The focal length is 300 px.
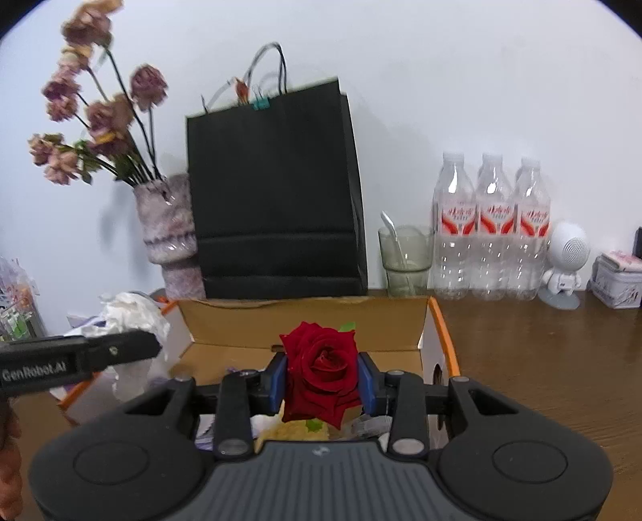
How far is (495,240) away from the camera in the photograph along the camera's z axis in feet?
1.24

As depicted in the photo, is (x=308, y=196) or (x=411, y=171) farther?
(x=411, y=171)

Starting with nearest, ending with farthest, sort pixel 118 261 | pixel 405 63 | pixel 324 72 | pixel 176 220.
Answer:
pixel 405 63 → pixel 324 72 → pixel 176 220 → pixel 118 261

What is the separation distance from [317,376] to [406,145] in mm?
402

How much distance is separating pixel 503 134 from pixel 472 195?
0.416 feet

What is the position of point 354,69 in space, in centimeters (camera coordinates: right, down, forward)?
(5.0, -34.3, 37.0)

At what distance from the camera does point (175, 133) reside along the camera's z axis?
0.49 meters

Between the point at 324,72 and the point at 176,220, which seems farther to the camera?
the point at 176,220

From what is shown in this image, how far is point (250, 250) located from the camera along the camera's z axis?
0.42 m

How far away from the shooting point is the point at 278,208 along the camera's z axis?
38.9cm

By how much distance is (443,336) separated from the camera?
0.769 feet

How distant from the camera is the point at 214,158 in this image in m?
0.38

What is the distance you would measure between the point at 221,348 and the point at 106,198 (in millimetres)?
592

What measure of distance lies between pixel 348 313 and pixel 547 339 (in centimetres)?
26.9

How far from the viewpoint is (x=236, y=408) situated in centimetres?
7.2

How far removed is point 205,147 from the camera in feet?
1.24

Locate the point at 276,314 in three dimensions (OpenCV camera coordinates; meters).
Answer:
(-0.053, 0.029, 0.345)

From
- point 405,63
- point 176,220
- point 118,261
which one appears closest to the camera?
point 405,63

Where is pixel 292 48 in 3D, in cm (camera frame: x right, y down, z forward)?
(-4.9, -39.9, 37.2)

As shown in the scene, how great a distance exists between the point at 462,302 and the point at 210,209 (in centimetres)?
40.7

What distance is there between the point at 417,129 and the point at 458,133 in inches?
2.54

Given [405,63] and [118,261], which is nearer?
[405,63]

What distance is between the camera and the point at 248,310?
1.155 feet
